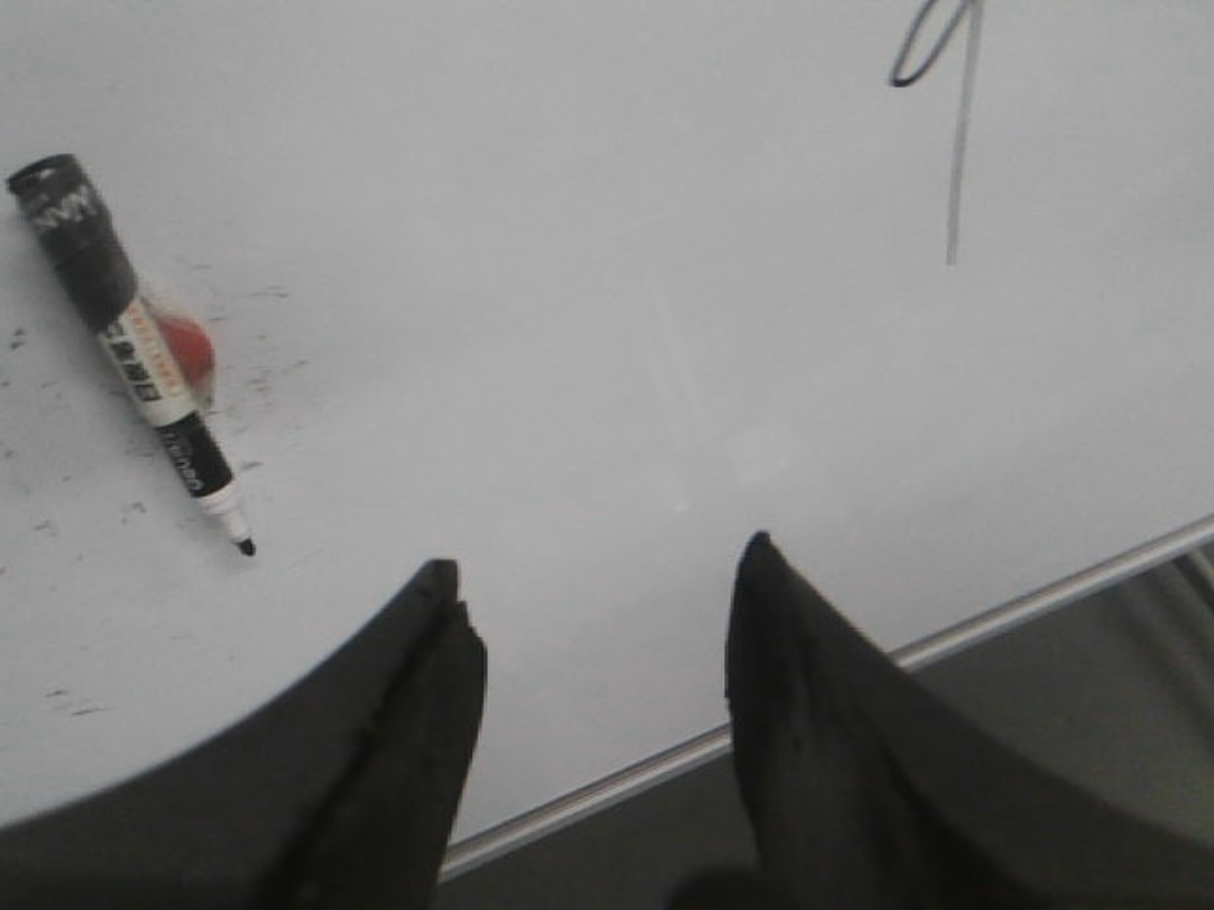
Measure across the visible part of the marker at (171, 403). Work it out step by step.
Physical size ≈ 13.7 cm
Edges: (38, 162), (253, 552)
Size in pixels = √((253 − 38)² + (552 − 162)²) = 445 px
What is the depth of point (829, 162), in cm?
35.4
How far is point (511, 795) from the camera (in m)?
0.433
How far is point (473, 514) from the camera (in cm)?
36.7
